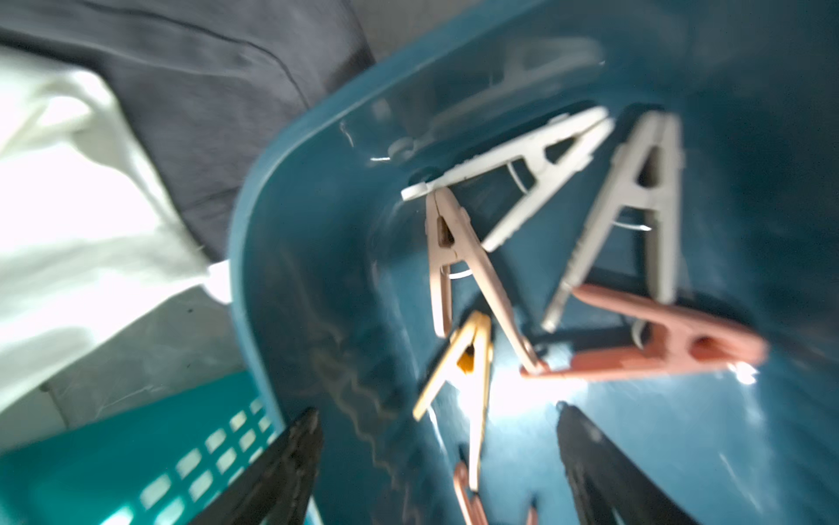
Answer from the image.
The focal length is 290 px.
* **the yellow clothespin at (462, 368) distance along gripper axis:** 3 cm
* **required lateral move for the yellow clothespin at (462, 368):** right
